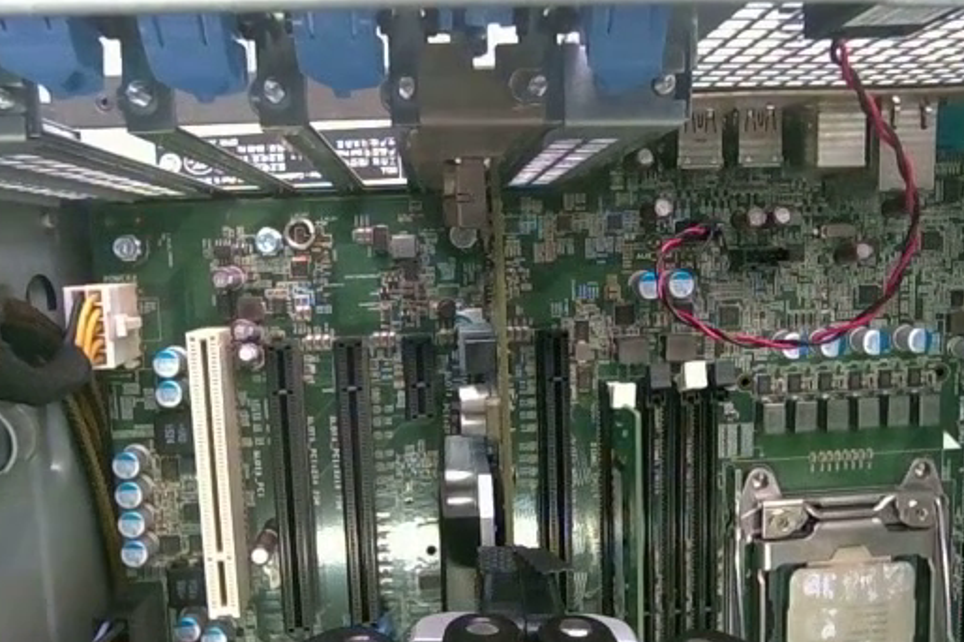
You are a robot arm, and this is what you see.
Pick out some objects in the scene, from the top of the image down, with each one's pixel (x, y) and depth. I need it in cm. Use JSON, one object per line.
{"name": "blue plastic clip", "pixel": [625, 45], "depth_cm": 10.5}
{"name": "blue plastic clip", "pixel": [342, 51], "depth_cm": 10.3}
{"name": "blue plastic clip", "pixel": [203, 57], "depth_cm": 10.1}
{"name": "blue silver capacitor", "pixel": [681, 284], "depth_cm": 22.8}
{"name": "black RAM slot", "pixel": [550, 346], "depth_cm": 22.7}
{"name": "black RAM slot", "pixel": [417, 351], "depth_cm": 22.6}
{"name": "blue silver capacitor", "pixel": [167, 363], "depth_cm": 21.7}
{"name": "white PCI slot", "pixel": [210, 368], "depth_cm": 21.2}
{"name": "blue silver capacitor", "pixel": [171, 393], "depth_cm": 21.7}
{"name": "blue silver capacitor", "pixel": [134, 460], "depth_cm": 21.8}
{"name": "black RAM slot", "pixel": [357, 468], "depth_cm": 22.9}
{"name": "black RAM slot", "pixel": [291, 468], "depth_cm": 22.7}
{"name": "blue silver capacitor", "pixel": [137, 552], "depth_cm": 22.0}

